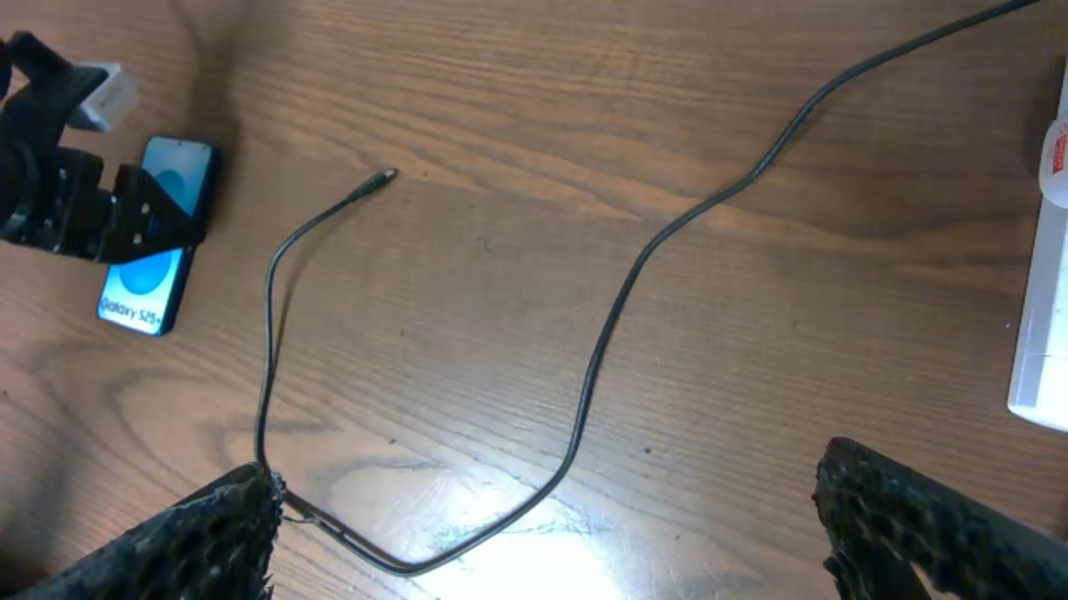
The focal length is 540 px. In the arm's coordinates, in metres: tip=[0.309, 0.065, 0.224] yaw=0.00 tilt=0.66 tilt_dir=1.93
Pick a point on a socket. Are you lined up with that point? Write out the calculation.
Socket: pixel (1045, 317)
Going straight down, the gripper lands at: (634, 427)
Error right in the image ≈ 0.196 m
Error up in the image ≈ 0.057 m
Image right, in the arm's axes = (cos(yaw), sin(yaw)) = (cos(0.00), sin(0.00)) = (1.000, 0.000)
Image up, in the arm's axes = (-sin(yaw), cos(yaw)) = (0.000, 1.000)
Move = error right * image right + error up * image up = 0.196 * (1.000, 0.000) + 0.057 * (0.000, 1.000) = (0.196, 0.057) m
Target = tip + move = (0.309, 0.065) + (0.196, 0.057) = (0.505, 0.122) m
Length of the move = sqrt(0.196^2 + 0.057^2) = 0.204 m
Lined up (within 0.02 m)? 0.204 >= 0.02, so no
